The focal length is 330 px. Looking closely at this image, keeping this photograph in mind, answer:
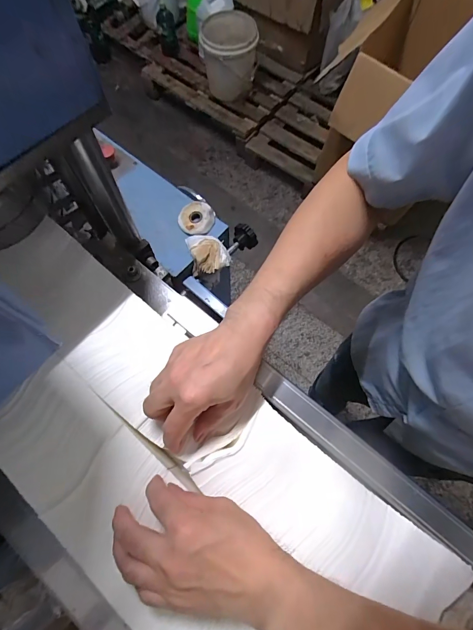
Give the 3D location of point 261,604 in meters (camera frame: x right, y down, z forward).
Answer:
(0.018, 0.210, 0.225)

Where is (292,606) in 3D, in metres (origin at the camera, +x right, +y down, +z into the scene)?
(0.039, 0.205, 0.218)

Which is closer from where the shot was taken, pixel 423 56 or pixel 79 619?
pixel 79 619

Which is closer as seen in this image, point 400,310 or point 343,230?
point 343,230

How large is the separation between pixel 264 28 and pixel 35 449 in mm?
1932

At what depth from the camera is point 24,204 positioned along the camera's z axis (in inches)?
16.55

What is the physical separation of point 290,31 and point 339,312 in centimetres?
135.1

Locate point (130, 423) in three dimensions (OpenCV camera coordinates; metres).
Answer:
(-0.115, 0.118, 0.348)

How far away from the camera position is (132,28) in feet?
6.99

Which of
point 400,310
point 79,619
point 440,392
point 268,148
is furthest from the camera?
point 268,148

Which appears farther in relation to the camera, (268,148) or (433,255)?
(268,148)

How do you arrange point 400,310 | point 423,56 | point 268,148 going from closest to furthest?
point 400,310, point 423,56, point 268,148

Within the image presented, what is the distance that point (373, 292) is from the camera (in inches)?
55.74

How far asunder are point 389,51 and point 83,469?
1.50m

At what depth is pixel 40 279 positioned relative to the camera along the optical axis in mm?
426

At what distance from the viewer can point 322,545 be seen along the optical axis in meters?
0.30

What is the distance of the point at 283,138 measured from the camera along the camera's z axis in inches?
60.70

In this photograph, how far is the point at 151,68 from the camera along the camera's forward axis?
1.79m

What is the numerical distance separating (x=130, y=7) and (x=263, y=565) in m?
2.89

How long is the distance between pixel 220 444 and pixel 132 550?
11.9 cm

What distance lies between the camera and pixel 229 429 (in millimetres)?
347

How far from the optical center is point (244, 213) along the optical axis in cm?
157.1

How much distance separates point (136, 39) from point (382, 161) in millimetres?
2503
